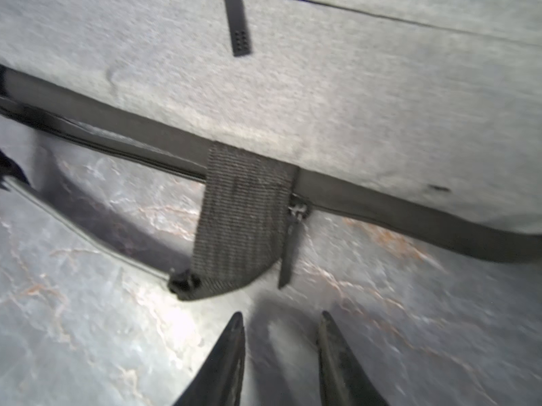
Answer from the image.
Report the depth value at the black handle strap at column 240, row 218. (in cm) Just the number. 9.8
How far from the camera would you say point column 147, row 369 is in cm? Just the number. 10.3
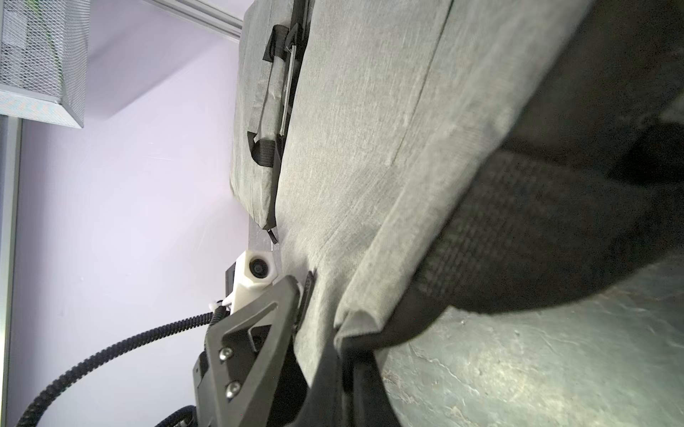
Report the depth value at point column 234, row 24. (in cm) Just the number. 59.1
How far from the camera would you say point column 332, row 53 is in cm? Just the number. 17.3
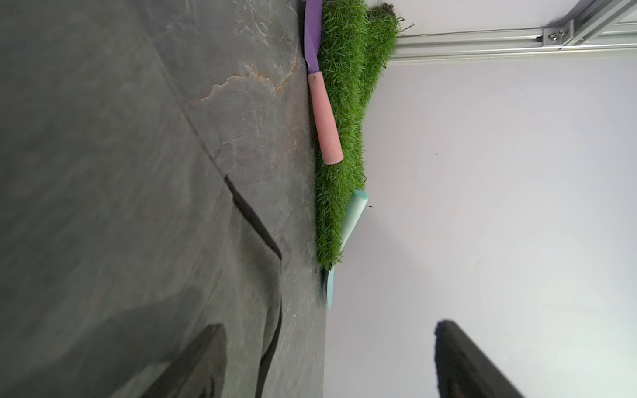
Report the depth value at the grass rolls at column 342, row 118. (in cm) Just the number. 36.3
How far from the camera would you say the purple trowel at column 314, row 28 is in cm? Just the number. 31.8
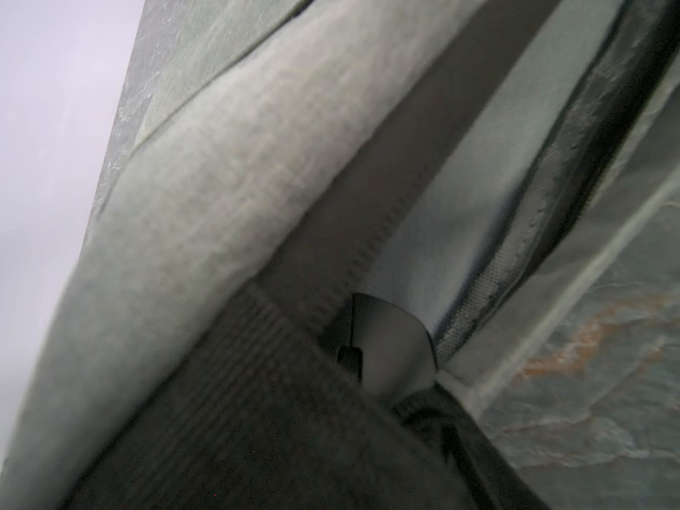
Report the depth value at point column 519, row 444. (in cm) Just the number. 10.4
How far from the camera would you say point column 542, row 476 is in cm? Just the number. 9.9
